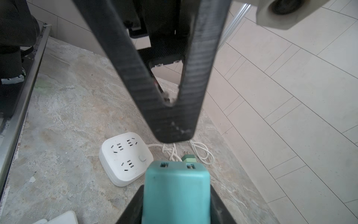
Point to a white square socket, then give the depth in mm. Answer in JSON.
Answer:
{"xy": [125, 157], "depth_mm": 265}

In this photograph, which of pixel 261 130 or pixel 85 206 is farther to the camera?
pixel 261 130

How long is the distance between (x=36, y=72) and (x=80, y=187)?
0.957ft

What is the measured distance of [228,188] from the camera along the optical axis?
0.440 meters

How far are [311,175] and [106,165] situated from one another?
675 mm

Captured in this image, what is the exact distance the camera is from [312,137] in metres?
0.461

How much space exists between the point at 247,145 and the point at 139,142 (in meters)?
0.549

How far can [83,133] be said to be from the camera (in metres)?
0.279

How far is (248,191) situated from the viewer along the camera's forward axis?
1.622 feet

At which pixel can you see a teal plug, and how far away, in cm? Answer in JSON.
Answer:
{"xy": [175, 191], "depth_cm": 7.3}

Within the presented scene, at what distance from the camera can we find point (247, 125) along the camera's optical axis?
627 millimetres

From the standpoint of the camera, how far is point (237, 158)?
646 millimetres

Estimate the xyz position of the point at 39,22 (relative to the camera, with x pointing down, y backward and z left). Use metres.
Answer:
(-0.311, -0.426, 0.448)

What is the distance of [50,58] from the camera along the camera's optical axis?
1.186ft

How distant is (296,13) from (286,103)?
58.3 cm

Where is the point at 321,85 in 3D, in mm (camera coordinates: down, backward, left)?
(-117, -453, -537)

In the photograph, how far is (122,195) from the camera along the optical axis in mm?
246

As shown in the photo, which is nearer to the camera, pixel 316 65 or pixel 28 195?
pixel 28 195

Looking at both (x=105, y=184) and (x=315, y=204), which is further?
(x=315, y=204)
